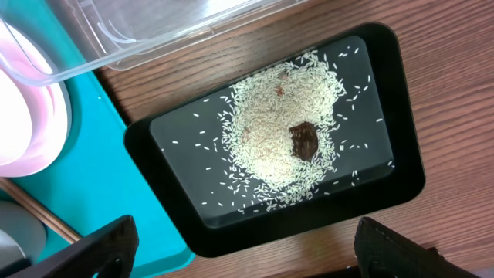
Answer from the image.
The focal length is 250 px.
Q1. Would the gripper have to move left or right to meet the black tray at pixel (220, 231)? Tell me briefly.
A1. Easy: left.

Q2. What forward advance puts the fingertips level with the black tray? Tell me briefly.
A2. 7.1 in ahead.

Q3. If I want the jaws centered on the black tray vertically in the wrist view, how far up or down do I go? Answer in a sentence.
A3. Offset is 7.1 in down.

